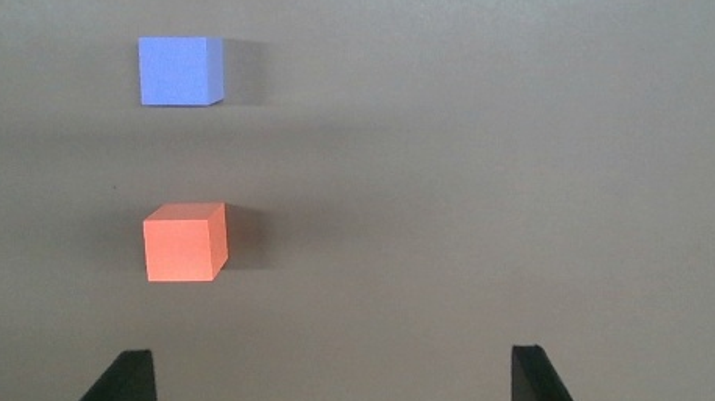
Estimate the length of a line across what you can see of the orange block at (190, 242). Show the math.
Physical size ≈ 8.0 cm
Opposite edges: (144, 242), (228, 242)
Size in the image = 228 - 144 = 84 px
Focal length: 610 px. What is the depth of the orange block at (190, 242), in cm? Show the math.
Distance from the camera = focal length · physical size / size in the image = 610 · 8.0 / 84 = 58.1 cm
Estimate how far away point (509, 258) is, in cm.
62.4
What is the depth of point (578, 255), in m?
0.62
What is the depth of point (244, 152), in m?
0.61
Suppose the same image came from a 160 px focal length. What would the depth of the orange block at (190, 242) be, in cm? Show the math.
Distance from the camera = focal length · physical size / size in the image = 160 · 8.0 / 84 = 15.2 cm
